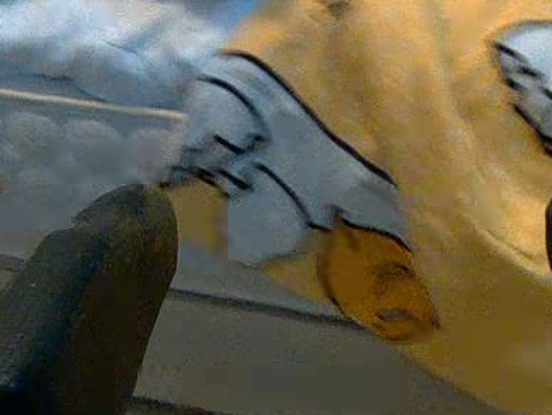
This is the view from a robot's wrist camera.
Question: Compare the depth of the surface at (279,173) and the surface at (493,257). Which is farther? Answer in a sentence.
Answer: When the surface at (279,173) and the surface at (493,257) are compared by camera distance, the farther is the surface at (279,173).

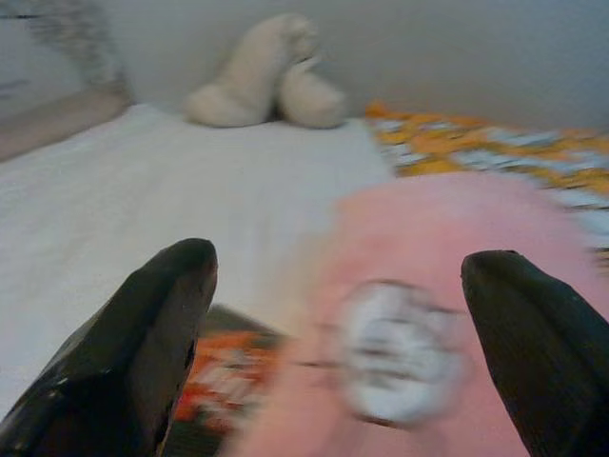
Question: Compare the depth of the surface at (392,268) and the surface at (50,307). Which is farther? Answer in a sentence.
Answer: When the surface at (392,268) and the surface at (50,307) are compared by camera distance, the farther is the surface at (50,307).

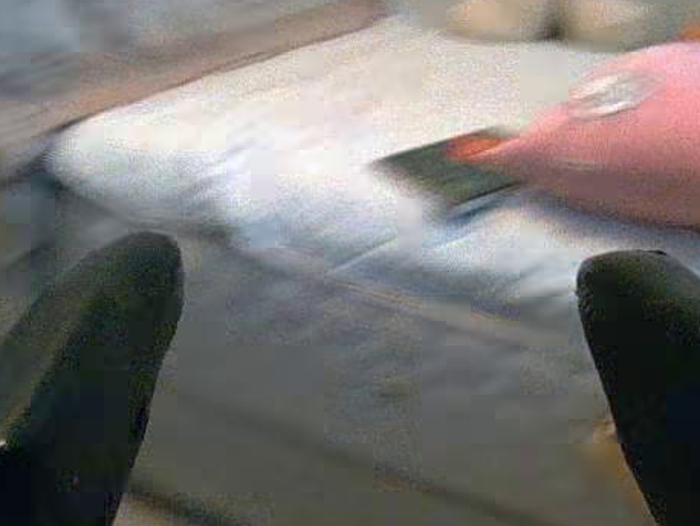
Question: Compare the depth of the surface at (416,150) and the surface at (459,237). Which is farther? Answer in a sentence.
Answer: When the surface at (416,150) and the surface at (459,237) are compared by camera distance, the farther is the surface at (416,150).

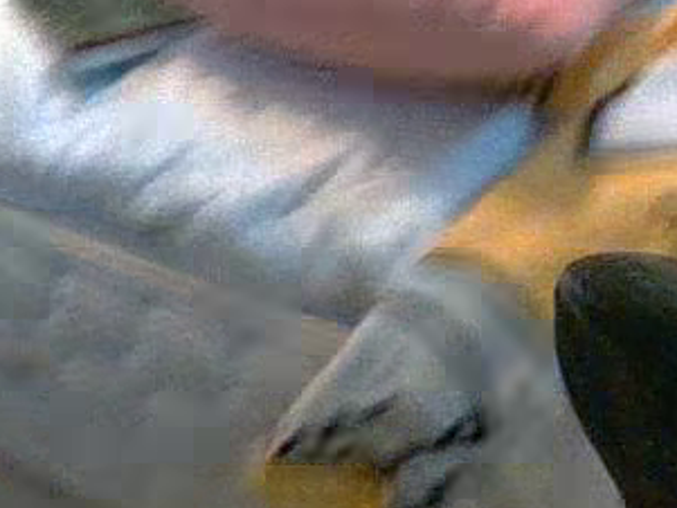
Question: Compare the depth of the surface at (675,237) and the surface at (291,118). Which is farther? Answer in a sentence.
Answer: When the surface at (675,237) and the surface at (291,118) are compared by camera distance, the farther is the surface at (291,118).

